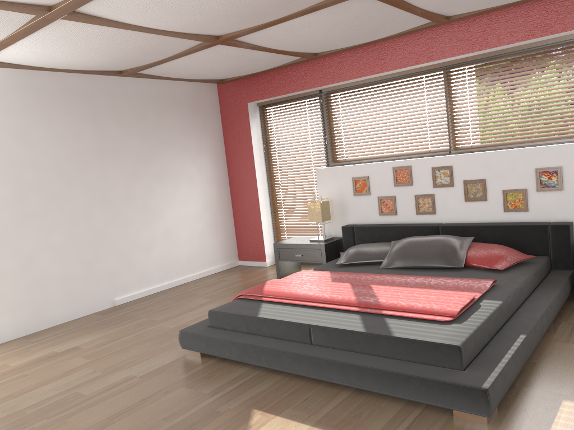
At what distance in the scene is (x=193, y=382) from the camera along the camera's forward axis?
10.3 ft

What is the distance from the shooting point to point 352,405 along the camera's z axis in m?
2.61

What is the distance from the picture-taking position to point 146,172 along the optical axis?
5629mm

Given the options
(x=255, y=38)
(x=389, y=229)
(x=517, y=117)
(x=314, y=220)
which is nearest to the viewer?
(x=255, y=38)

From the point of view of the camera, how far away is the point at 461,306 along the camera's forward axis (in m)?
2.91

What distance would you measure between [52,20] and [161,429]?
8.39ft

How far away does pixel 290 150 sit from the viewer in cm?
617

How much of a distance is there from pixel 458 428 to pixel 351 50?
400cm

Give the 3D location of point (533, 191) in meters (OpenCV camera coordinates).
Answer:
(2.11, -0.20, 4.26)

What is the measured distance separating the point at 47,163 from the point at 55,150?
16 cm

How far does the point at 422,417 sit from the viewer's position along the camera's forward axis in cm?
242

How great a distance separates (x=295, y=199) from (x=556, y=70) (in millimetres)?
3128

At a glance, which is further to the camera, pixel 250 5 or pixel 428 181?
pixel 428 181

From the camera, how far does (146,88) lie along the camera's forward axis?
5662 millimetres

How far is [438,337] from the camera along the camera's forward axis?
102 inches

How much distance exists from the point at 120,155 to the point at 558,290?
4.33m

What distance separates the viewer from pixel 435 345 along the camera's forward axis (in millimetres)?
2537

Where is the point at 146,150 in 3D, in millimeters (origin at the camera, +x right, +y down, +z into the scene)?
(-1594, -735, 5643)

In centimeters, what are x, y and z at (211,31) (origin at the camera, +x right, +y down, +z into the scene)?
(-58, -142, 383)

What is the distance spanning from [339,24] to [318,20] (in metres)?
0.21

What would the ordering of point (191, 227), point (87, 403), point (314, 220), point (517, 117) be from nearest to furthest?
point (87, 403), point (517, 117), point (314, 220), point (191, 227)

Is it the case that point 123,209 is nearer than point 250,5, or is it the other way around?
point 250,5
